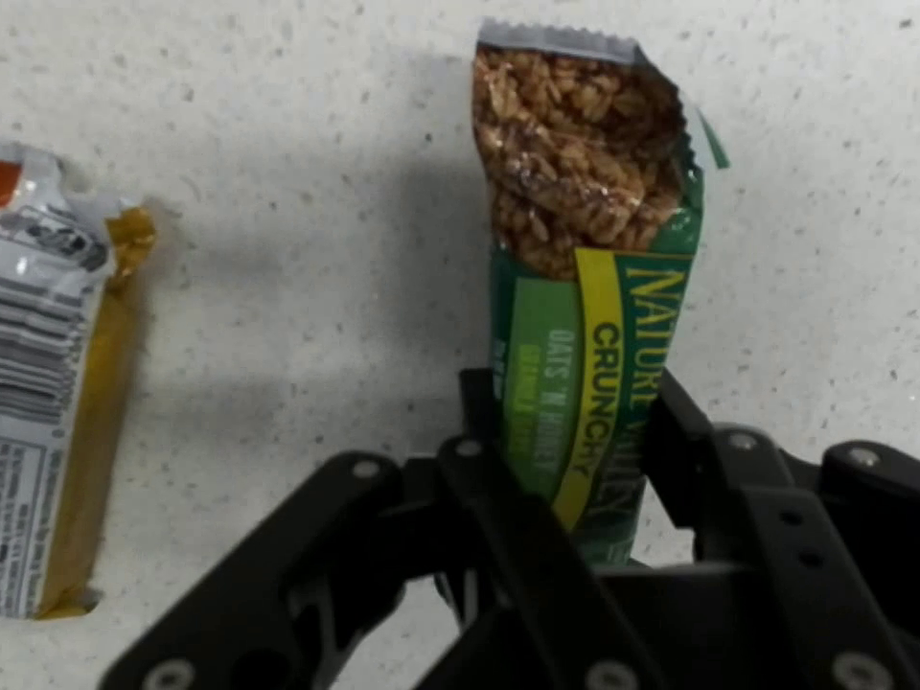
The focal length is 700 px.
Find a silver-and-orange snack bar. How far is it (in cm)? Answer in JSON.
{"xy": [11, 383], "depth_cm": 15.3}
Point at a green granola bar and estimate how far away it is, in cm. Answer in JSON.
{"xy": [590, 306], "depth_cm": 13.1}
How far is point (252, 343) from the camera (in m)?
0.18
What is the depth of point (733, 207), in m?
0.17
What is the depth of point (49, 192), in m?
0.15
